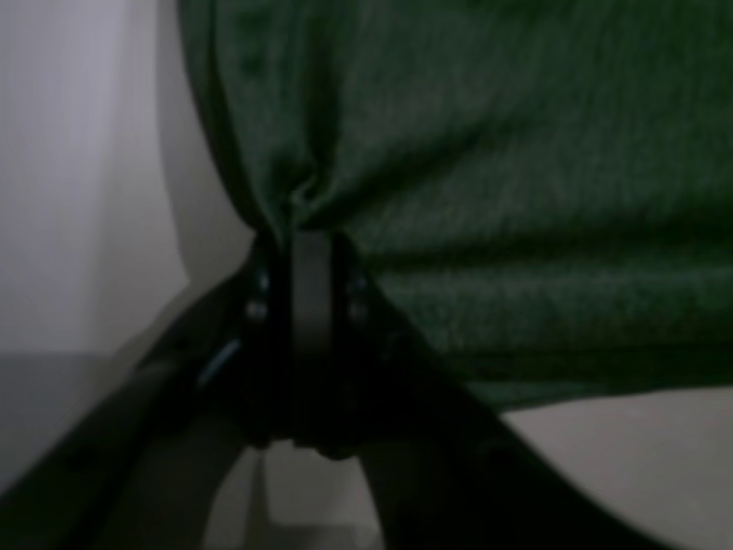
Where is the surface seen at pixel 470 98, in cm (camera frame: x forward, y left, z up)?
(14.5, -2.8, 4.8)

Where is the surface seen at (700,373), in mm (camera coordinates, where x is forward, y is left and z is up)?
(162, -97, -30)

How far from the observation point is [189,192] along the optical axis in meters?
0.152

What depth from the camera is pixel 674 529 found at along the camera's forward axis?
174 millimetres

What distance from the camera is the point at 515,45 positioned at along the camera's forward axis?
148 mm

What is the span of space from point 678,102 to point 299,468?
15.5cm

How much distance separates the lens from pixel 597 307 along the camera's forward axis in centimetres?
15.0

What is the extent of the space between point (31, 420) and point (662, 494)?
8.06 inches

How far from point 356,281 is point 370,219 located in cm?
4.3

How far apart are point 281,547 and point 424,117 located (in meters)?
0.140

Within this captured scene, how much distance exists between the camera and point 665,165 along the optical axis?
15.5cm

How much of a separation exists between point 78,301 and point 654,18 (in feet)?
0.620

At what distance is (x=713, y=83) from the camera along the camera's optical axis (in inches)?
6.22

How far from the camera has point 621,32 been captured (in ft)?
0.504

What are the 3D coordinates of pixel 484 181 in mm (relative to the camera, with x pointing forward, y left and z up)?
(146, -32, 26)

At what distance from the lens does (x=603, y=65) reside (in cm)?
15.3

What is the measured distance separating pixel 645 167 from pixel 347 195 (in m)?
0.085

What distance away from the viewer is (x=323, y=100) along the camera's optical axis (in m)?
0.136
